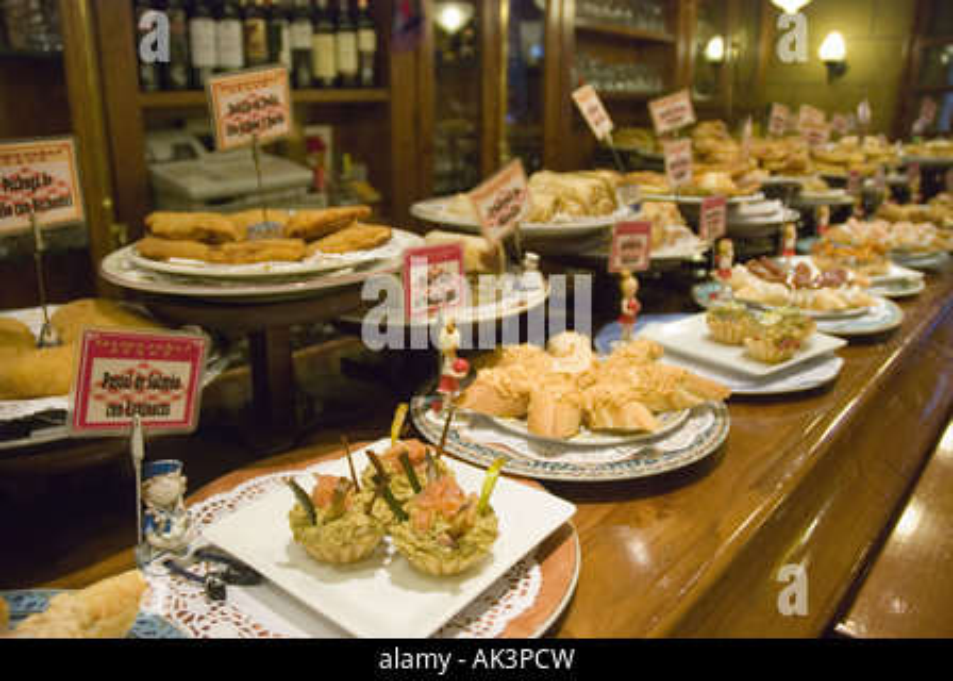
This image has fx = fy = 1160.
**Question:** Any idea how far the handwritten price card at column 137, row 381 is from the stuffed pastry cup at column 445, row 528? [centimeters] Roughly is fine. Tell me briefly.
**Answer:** Just about 23 centimetres.

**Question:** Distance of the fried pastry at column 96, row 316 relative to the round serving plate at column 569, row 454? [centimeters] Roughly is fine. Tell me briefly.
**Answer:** ~43 centimetres

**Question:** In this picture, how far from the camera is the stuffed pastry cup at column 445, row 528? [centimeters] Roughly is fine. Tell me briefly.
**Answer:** Roughly 76 centimetres from the viewpoint.

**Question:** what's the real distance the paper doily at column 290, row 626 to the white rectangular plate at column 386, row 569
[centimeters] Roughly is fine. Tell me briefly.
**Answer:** Straight line: 8 centimetres.

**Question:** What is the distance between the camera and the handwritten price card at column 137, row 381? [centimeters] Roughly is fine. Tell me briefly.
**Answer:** Roughly 79 centimetres from the viewpoint.

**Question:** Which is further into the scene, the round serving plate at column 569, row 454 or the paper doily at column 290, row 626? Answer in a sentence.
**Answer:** The round serving plate is more distant.

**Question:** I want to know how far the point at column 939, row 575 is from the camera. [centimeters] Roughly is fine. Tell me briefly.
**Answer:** Roughly 109 centimetres.

